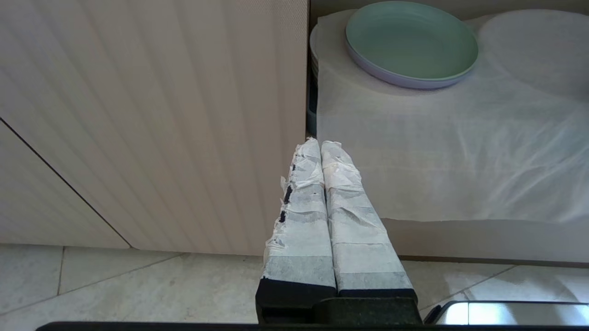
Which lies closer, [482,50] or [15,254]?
[482,50]

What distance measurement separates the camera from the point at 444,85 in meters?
0.404

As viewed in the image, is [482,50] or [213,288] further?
[213,288]

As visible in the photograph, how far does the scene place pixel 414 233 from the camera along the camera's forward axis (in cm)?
61.6

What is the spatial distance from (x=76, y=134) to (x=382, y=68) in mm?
420

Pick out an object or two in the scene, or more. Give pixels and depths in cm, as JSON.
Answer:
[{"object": "green plate", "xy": [412, 44], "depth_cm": 47.6}]

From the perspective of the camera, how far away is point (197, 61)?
0.308 metres

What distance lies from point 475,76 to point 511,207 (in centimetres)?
22.3

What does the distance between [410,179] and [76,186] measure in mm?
542

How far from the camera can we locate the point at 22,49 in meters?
0.307

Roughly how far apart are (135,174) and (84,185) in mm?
110

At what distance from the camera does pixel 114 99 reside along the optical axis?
352 mm

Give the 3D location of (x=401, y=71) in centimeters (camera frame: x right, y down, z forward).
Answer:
(15.2, -14.0, 42.8)

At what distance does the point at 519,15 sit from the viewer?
527 millimetres

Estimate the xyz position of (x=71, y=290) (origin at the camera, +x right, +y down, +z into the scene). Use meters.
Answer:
(-0.536, 0.291, 0.715)

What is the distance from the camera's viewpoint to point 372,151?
42.7 cm

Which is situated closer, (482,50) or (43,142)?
(43,142)

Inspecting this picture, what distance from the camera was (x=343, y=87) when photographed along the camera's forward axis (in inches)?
16.03
